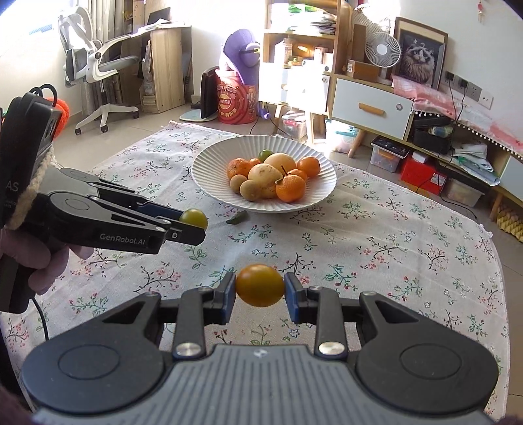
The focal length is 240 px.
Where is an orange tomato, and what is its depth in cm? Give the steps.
Pixel: (307, 164)
Edge pixels: (301, 159), (319, 172)
Size in pixels = √((319 - 301)² + (172 - 159)²) = 22 px
Real size ≈ 3.3 cm
Depth = focal length · real size / size in pixels = 240 · 3.3 / 22 = 36.0 cm
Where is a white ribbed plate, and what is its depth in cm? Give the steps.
Pixel: (209, 165)
Edge pixels: (192, 169), (336, 178)
Size in pixels = √((336 - 192)² + (178 - 169)²) = 144 px
Real size ≈ 20.9 cm
Depth = focal length · real size / size in pixels = 240 · 20.9 / 144 = 34.8 cm
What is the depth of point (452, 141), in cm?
81.3
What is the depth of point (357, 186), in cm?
38.6
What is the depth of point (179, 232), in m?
0.175
